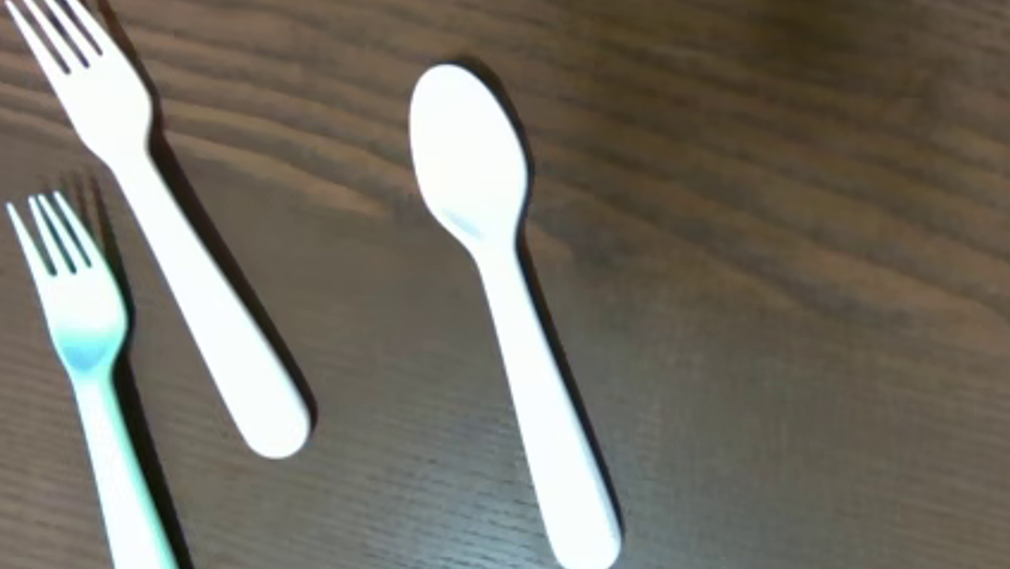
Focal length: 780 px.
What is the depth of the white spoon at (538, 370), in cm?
23.9
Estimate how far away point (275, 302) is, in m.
0.248
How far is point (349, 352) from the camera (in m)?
0.248
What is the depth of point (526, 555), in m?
0.250
